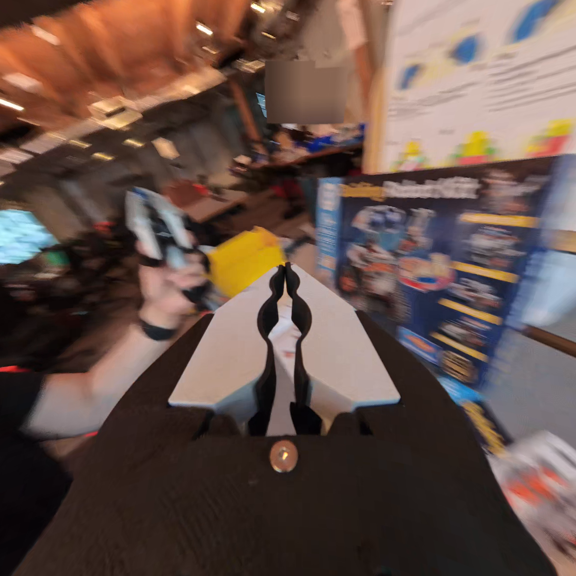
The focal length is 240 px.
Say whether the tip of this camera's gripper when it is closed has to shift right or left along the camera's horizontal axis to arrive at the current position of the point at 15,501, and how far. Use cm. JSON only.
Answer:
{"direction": "left", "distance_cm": 33.7}

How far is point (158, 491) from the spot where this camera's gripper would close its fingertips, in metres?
0.122

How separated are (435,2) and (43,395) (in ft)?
2.456

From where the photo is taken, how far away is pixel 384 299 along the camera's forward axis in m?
0.341

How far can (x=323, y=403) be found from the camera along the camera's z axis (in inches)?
2.71

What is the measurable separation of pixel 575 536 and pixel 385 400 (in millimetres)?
264

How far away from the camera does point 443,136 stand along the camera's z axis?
30.6cm

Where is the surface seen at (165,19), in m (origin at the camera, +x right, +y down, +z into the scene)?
(-2.154, -4.727, 4.247)

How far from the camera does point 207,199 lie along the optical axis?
2.479 m

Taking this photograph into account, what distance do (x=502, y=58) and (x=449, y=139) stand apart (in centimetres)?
7.6

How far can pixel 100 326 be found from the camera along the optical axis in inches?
120.87

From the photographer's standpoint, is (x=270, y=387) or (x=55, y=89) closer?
(x=270, y=387)

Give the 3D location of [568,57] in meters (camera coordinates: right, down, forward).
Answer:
(0.235, -0.193, 0.203)

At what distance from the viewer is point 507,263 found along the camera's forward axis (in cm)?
20.9

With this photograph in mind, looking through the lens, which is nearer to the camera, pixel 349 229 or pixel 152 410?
pixel 152 410

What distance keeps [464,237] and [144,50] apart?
7204 mm

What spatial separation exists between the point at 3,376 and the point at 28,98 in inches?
273.09

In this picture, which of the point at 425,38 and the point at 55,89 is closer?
the point at 425,38

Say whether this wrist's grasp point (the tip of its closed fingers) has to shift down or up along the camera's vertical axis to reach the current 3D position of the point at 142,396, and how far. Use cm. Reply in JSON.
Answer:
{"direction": "down", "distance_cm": 4.3}

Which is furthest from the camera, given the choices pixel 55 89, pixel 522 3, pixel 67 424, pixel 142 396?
pixel 55 89

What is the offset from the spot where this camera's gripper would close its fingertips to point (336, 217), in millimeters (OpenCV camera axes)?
(84, -105, 256)

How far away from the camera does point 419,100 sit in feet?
1.055

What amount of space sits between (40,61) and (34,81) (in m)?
0.612

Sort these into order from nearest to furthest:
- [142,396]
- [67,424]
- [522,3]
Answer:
[142,396] < [522,3] < [67,424]

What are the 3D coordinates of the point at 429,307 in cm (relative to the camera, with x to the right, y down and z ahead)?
(16.5, 2.3, 28.2)

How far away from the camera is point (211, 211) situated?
6.012ft

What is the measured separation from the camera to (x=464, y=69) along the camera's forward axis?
0.883 ft
